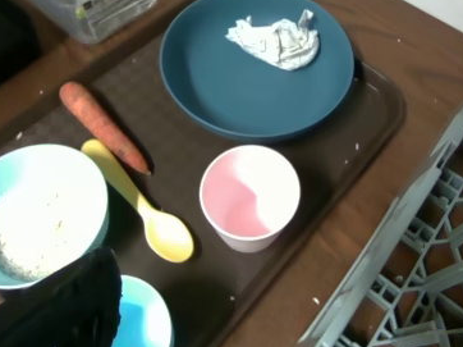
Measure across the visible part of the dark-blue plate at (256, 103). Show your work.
Real span: about 20.0 cm
Edge pixels: (160, 64), (353, 64)
Span in pixels = 353 - 160 = 193 px
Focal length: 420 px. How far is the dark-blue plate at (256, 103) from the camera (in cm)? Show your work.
Distance from the camera = focal length * real span / span in pixels = 420 * 20.0 / 193 = 43.5 cm
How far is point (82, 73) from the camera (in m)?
0.45
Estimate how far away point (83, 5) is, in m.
0.43
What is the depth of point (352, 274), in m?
0.32
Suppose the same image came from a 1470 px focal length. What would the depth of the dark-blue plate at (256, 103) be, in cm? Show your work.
Distance from the camera = focal length * real span / span in pixels = 1470 * 20.0 / 193 = 152.3 cm
